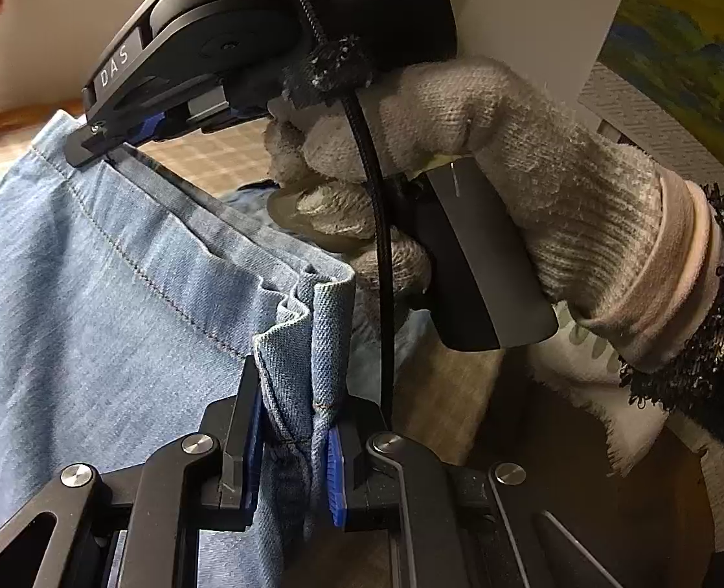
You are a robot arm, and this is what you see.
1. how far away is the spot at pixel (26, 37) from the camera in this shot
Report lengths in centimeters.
28.2
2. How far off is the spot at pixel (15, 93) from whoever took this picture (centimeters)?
31.8
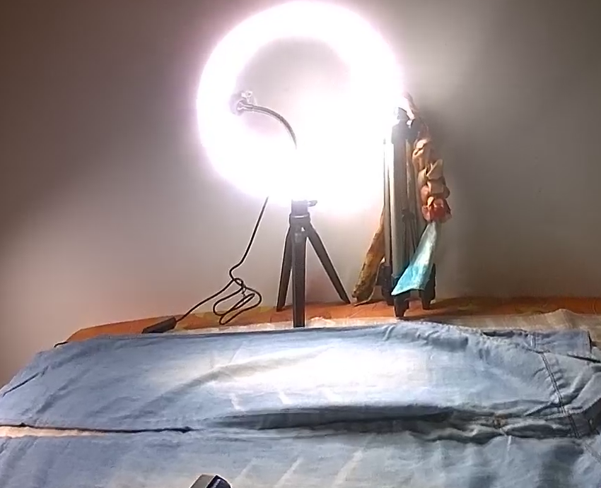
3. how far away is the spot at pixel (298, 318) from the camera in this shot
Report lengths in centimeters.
66.4
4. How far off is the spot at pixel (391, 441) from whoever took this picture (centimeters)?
36.3
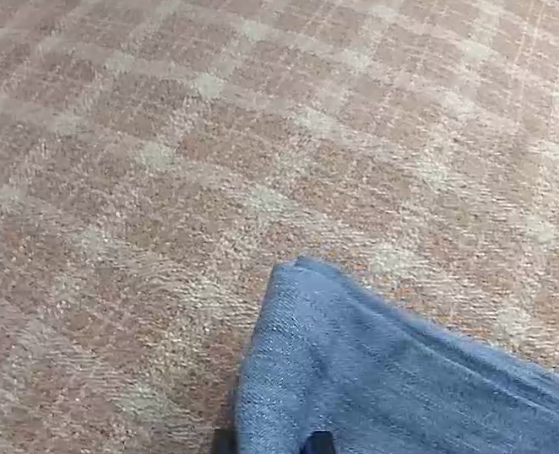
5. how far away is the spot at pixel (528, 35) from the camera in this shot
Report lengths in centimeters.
23.7
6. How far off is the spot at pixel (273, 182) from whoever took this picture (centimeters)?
19.0
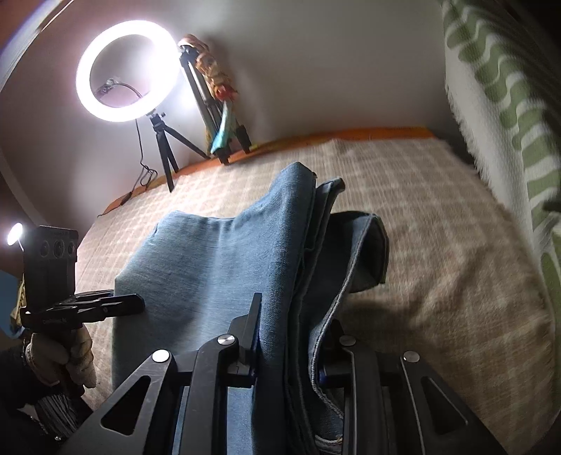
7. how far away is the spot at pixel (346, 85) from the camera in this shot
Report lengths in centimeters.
37.4
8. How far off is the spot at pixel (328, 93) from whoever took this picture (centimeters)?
39.7
